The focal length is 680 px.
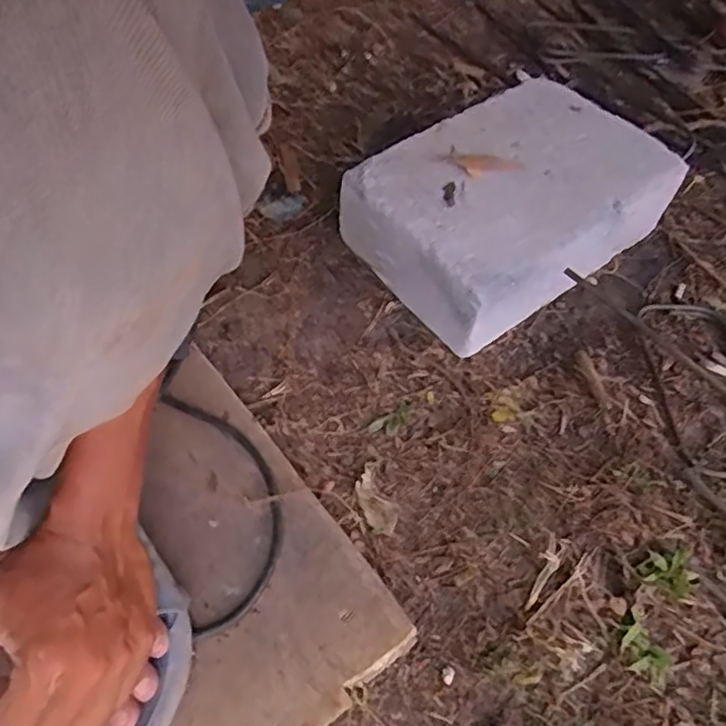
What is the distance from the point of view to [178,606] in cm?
45.3

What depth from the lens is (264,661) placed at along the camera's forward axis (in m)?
0.462

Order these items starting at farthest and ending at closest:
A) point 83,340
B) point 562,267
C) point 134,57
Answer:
1. point 562,267
2. point 83,340
3. point 134,57

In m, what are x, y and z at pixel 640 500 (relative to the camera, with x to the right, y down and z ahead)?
(0.230, 0.113, 0.564)

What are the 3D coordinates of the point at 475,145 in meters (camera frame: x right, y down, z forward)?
(0.112, -0.216, 0.678)

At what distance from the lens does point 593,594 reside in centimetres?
51.2

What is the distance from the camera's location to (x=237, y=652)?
0.468m

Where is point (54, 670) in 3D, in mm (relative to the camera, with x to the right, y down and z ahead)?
(-164, 164, 363)

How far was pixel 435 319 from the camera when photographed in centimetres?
65.5

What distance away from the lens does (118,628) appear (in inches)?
15.76

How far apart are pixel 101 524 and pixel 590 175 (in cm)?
54.8

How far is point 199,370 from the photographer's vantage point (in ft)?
1.983

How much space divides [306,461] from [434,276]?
0.653 ft

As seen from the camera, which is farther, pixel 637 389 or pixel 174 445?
pixel 637 389

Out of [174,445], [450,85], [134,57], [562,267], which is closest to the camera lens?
[134,57]

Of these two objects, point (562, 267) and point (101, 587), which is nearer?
point (101, 587)

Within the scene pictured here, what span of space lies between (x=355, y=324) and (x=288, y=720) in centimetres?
35.7

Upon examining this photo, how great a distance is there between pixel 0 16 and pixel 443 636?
1.545 ft

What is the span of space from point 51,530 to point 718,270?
69.0cm

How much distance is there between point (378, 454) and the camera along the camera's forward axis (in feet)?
1.916

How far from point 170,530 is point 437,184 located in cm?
38.8

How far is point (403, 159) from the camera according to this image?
66.1 cm

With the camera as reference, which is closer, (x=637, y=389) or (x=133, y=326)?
(x=133, y=326)
